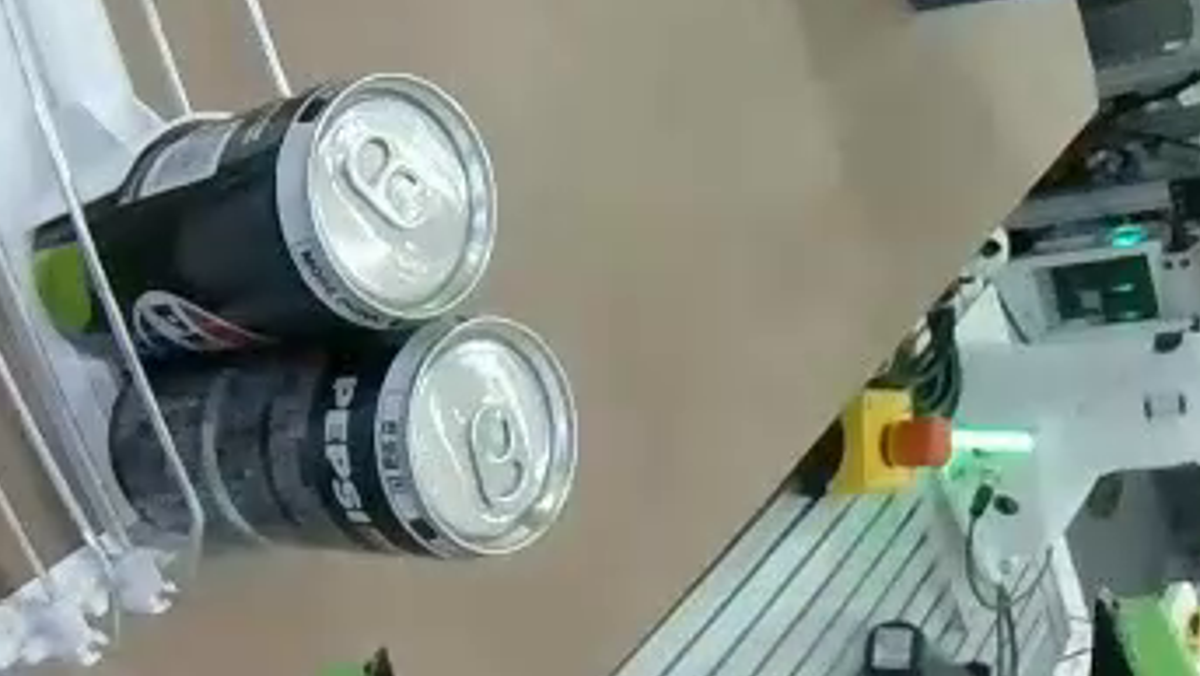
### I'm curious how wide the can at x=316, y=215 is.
It measures about 0.051 m.

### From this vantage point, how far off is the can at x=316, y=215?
Close to 0.254 m.

